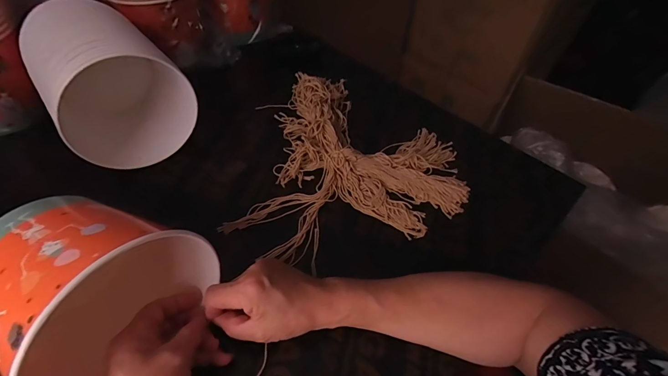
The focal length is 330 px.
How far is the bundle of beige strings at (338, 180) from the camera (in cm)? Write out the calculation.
Endpoints: (256, 108), (456, 172)
Real size ~ 31.1 cm
Size in pixels = sqrt((456 - 256)**2 + (172 - 108)**2) = 210 px
Distance = focal length * real size / size in pixels = 330 * 31.1 / 210 = 48.9 cm
